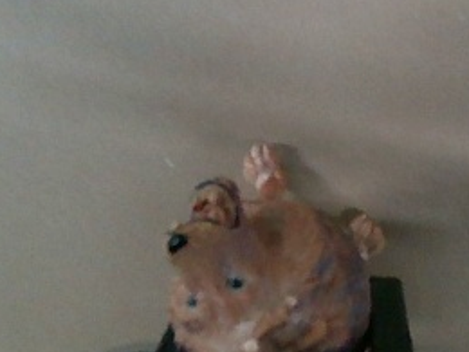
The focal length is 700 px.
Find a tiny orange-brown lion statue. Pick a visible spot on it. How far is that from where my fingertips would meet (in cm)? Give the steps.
Where the fingertips would meet: at (295, 348), depth ≈ 16.4 cm
Tiny orange-brown lion statue: at (271, 278), depth ≈ 11.3 cm
Ahead = object depth − fingertip depth = 11.3 − 16.4 = -5.1 cm
Right of the fingertips ≈ -0.1 cm
Down from the fingertips ≈ -3.1 cm
Distance = √(ahead² + right² + down²) = √((-5.1)² + (-0.1)² + (-3.1)²) = 6.0 cm
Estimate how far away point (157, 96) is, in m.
0.176
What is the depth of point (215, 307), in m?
0.110
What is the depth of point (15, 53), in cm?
17.6
